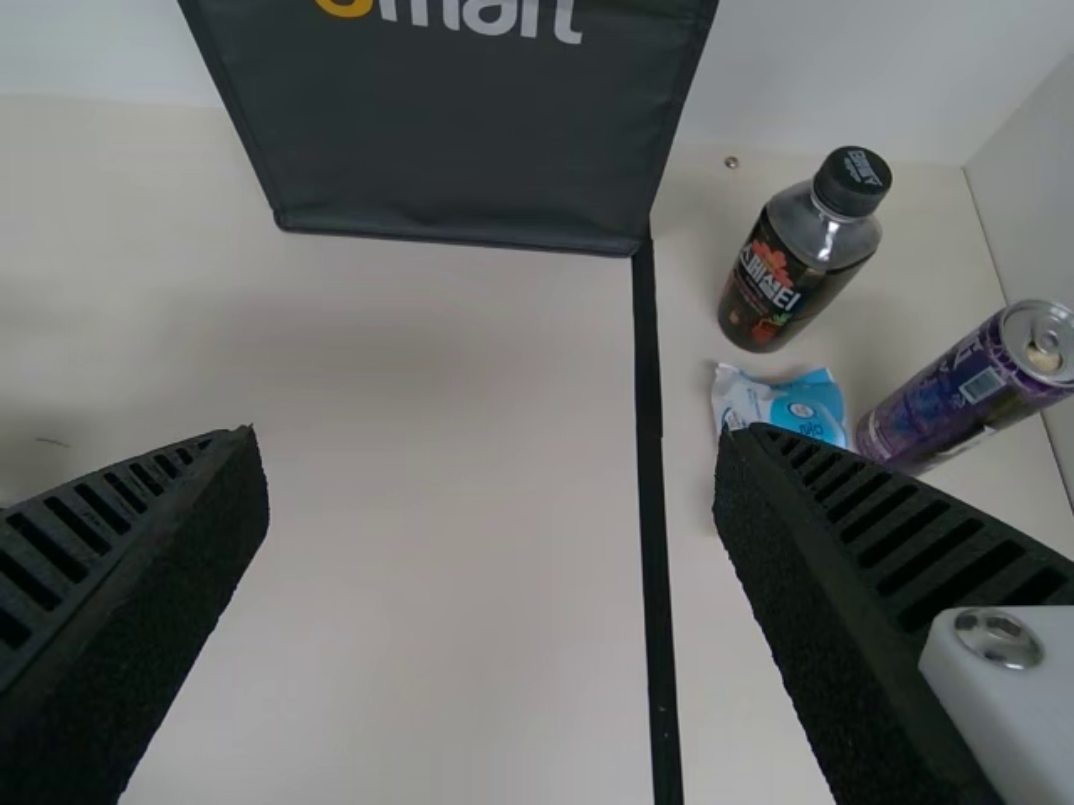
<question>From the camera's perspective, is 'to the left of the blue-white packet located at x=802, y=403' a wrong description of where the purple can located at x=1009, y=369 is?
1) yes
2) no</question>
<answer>1</answer>
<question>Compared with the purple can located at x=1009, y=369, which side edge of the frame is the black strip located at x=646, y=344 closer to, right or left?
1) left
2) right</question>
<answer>1</answer>
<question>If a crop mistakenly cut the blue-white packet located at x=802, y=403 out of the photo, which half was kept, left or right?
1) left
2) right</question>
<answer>1</answer>
